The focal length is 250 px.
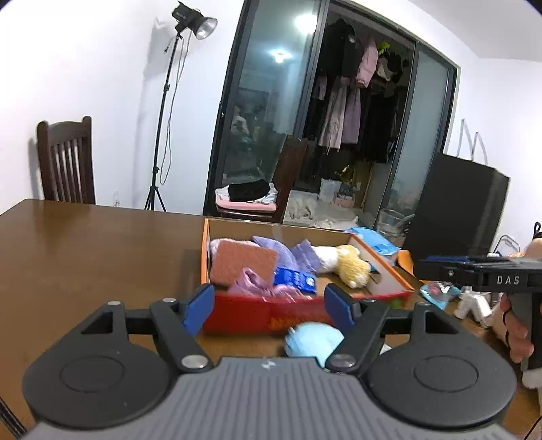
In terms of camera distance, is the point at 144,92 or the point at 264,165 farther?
the point at 264,165

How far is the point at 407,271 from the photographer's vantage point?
1.879 feet

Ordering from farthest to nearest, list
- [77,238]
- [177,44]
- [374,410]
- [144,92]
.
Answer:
[144,92], [177,44], [77,238], [374,410]

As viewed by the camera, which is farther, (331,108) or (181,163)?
(331,108)

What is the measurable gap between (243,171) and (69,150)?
1466 millimetres

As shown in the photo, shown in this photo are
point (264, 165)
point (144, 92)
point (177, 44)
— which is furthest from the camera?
point (264, 165)

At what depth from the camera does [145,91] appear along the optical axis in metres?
1.454

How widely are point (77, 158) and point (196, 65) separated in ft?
3.692

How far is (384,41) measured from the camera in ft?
6.826

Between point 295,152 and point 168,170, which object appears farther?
point 168,170

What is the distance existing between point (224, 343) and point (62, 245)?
38.0 centimetres

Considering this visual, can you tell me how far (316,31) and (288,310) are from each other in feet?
6.992

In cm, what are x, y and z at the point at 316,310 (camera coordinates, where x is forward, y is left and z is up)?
(31.2, -6.1, -10.9)

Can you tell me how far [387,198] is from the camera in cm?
236.0

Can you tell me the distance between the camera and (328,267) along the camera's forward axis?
0.474 meters

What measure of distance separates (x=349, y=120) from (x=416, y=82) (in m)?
1.111

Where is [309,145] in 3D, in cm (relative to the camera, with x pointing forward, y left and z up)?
(337.0, -55.2, 113.0)

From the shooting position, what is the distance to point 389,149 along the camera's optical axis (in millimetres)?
3113

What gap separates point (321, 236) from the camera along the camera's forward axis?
0.532m

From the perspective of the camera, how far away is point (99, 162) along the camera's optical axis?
1072 mm

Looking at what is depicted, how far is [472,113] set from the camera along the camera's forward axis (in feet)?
6.323

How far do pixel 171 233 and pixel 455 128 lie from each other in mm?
2911

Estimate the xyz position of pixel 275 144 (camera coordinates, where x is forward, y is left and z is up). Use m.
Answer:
(2.006, -0.048, 0.670)
